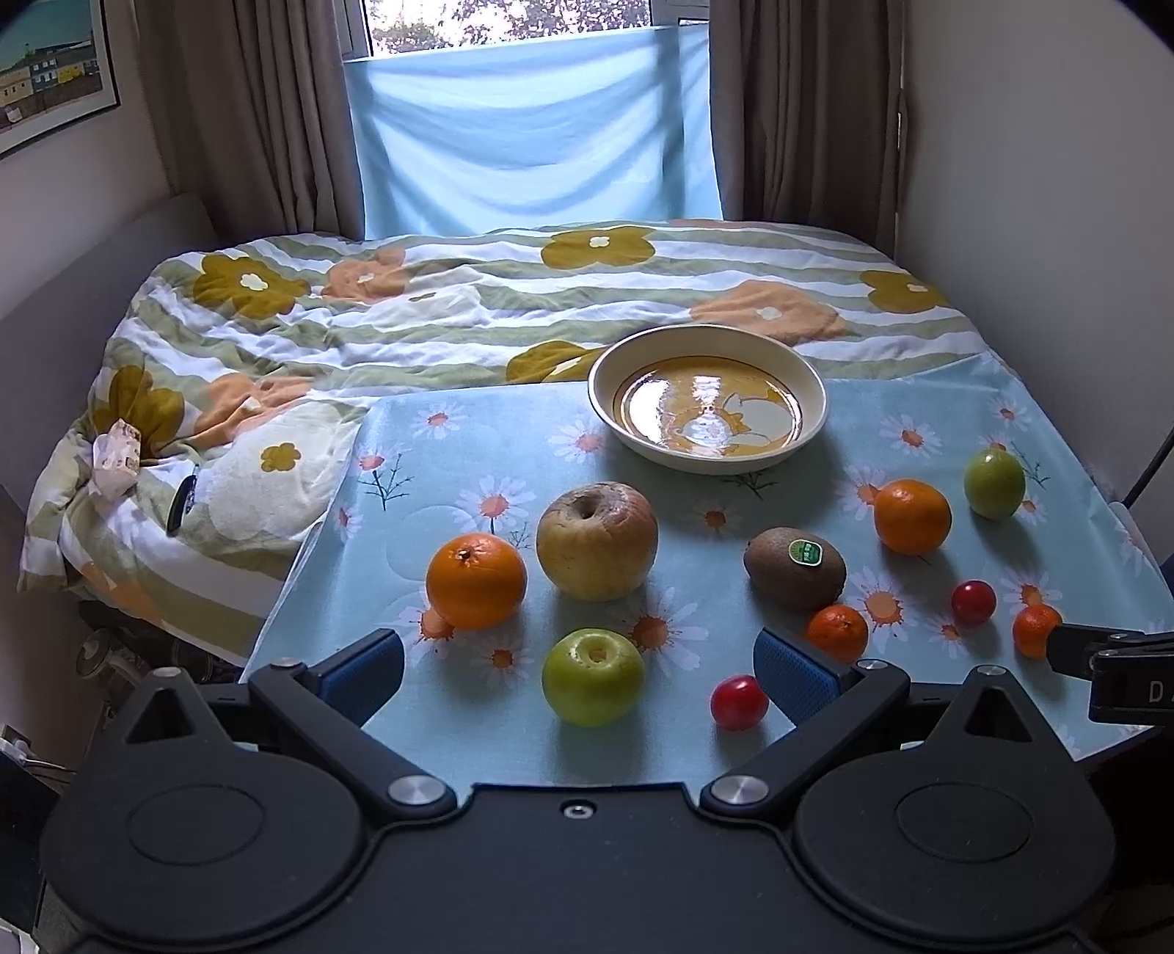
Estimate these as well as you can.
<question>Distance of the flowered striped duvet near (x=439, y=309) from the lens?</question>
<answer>Around 41.4 inches.</answer>
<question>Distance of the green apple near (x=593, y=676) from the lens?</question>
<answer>Around 10.1 inches.</answer>
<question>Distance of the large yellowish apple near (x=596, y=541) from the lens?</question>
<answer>Around 11.7 inches.</answer>
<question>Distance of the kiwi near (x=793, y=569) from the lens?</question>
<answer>Around 11.9 inches.</answer>
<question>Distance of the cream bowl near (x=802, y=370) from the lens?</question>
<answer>Around 17.6 inches.</answer>
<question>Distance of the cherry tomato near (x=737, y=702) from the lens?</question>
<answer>Around 10.2 inches.</answer>
